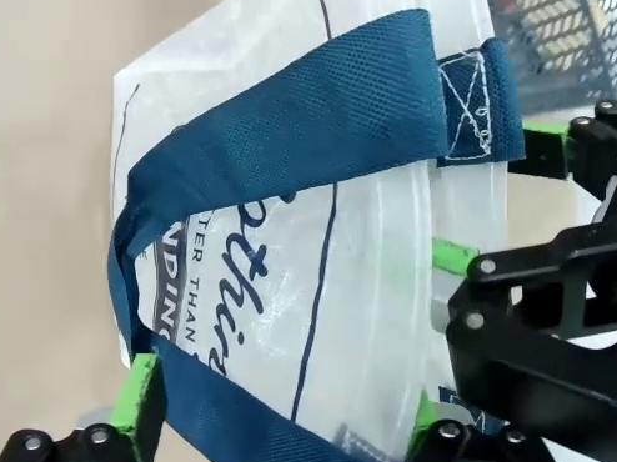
The photo places pixel x=515, y=307 at a depth of 12 cm.
The photo places pixel x=503, y=301 at a depth of 11 cm.
The photo places pixel x=65, y=284 at a depth of 33 cm.
